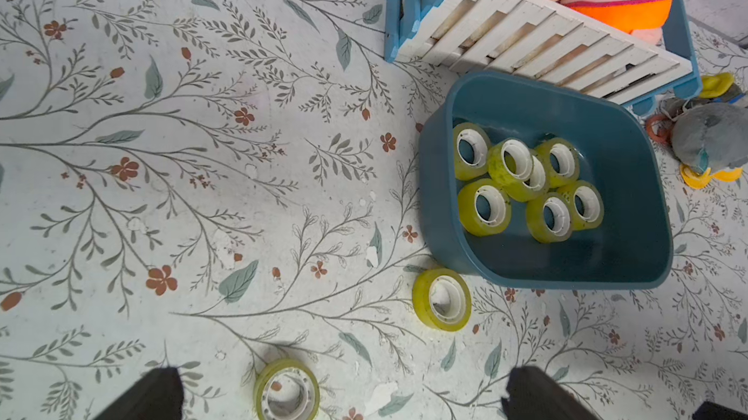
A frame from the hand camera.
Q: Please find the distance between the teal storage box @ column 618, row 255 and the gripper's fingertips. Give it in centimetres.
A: I'd put it at 39.5 cm.
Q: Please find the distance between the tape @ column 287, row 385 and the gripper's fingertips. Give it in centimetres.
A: I'd put it at 18.7 cm.
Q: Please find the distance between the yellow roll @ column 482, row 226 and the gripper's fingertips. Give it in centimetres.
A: I'd put it at 26.4 cm.
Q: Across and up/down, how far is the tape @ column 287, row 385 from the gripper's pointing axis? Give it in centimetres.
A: The gripper should go 4.7 cm left and 14.7 cm down.
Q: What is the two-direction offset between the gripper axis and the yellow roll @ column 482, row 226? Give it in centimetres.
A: Move 11.7 cm right and 9.6 cm down.
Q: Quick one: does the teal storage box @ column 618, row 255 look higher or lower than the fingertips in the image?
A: The teal storage box @ column 618, row 255 is higher in the image.
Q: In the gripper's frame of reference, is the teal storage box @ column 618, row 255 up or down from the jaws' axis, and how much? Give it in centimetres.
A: It's 14.7 cm down.
